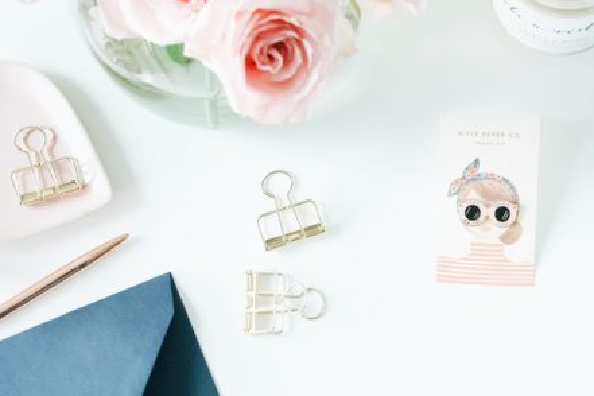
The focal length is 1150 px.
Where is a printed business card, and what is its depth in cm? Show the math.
Position in the image: (488, 201)
Edges: (485, 284), (492, 120)
Apparent span = √((492 - 485)² + (284 - 120)²) = 164 px
Real span ≈ 7.8 cm
Distance from the camera = focal length × real span / apparent span = 1150 × 7.8 / 164 = 54.7 cm
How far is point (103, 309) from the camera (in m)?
0.546
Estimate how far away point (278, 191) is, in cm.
55.1
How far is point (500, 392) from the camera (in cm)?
54.8
